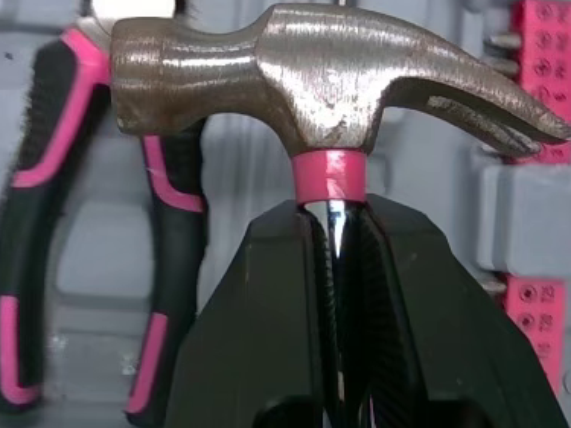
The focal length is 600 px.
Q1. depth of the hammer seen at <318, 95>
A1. Estimated at 95 mm.

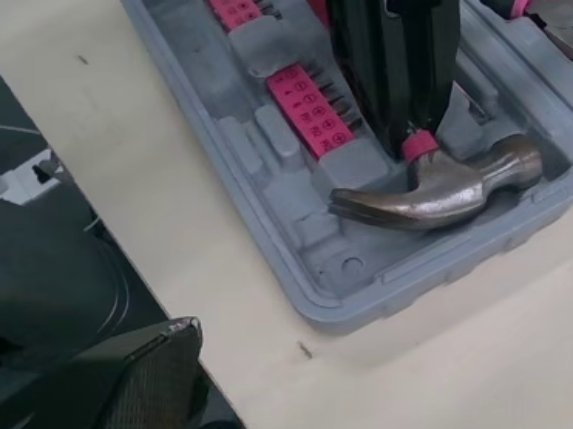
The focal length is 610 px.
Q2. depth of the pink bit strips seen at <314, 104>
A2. Estimated at 250 mm.

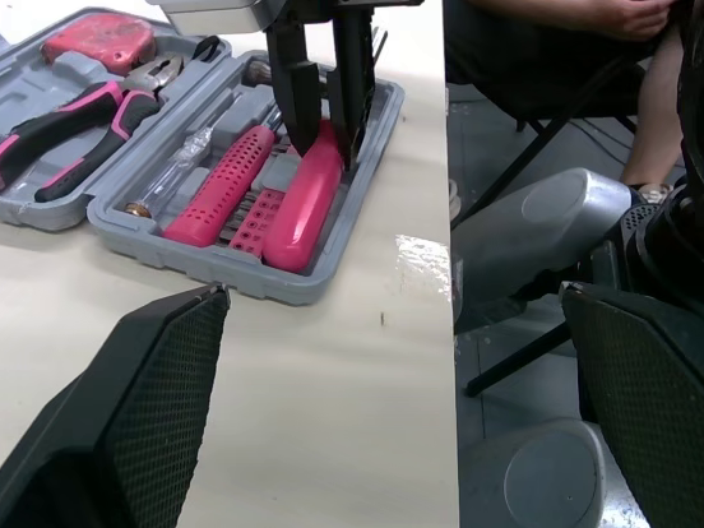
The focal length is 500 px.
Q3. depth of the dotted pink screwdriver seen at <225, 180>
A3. Estimated at 258 mm.

